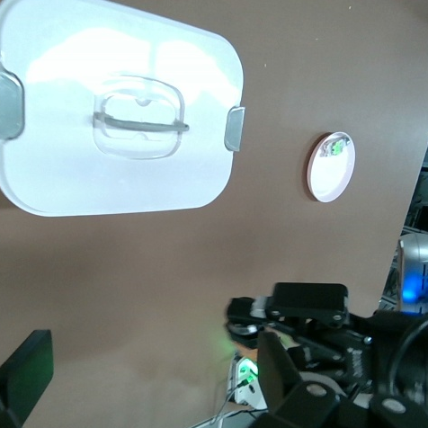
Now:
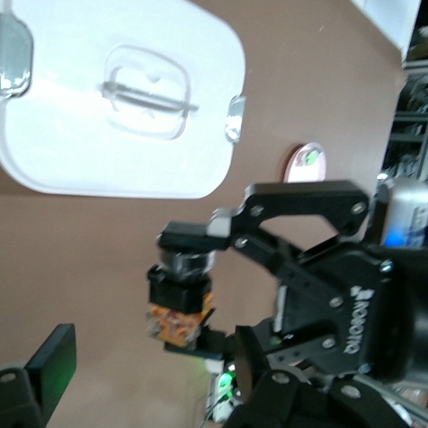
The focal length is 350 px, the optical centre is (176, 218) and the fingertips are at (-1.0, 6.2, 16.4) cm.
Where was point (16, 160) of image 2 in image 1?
[17, 193]
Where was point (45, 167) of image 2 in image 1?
[44, 196]
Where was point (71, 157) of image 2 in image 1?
[67, 185]
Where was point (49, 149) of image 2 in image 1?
[46, 180]
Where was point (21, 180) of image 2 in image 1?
[23, 208]
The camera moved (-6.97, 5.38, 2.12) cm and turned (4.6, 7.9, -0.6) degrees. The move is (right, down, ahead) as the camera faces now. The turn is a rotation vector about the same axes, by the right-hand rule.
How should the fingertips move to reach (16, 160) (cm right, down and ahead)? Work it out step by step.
Same point in image 1: (17, 193)
Lens distortion: small
Without the rotation = (17, 193) rotated by (-4.6, -7.9, 0.6) degrees = (-45, 218)
Shift in x = -45 - 16 = -61 px
Pixels from centre = -45 - 176 = -221 px
Depth = (focal length * move right - pixels from centre * move ahead) / shift = (350 * (-6.97) - (-221) * 2.12) / (-61) = (-2439.5 - (-468.52)) / (-61) = -1970.98 / (-61) = 32.3 cm
Right of the camera = (x - centre x) * depth / focal length = (16 - 176) * 32.3 / 350 = -14.8 cm
Down from the camera = (y - centre y) * depth / focal length = (160 - 218) * 32.3 / 350 = -5.4 cm
From the fingertips = (right, down, depth) - fingertips = (-14.8, -5.4, 32.3) - (-1.0, 6.2, 16.4) = (-13.8, -11.6, 15.9) cm
Would closing now pinch that exact spot? no
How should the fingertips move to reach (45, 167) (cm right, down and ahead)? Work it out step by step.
Same point in image 1: (44, 196)
Lens distortion: small
Without the rotation = (44, 196) rotated by (-4.6, -7.9, 0.6) degrees = (-14, 222)
Shift in x = -14 - 45 = -59 px
Pixels from centre = -14 - 176 = -190 px
Depth = (focal length * move right - pixels from centre * move ahead) / shift = (350 * (-6.97) - (-190) * 2.12) / (-59) = (-2439.5 - (-402.8)) / (-59) = -2036.7 / (-59) = 34.5 cm
Right of the camera = (x - centre x) * depth / focal length = (45 - 176) * 34.5 / 350 = -12.9 cm
Down from the camera = (y - centre y) * depth / focal length = (167 - 218) * 34.5 / 350 = -5.0 cm
From the fingertips = (right, down, depth) - fingertips = (-12.9, -5.0, 34.5) - (-1.0, 6.2, 16.4) = (-11.9, -11.2, 18.1) cm
Would closing now pinch that exact spot? no
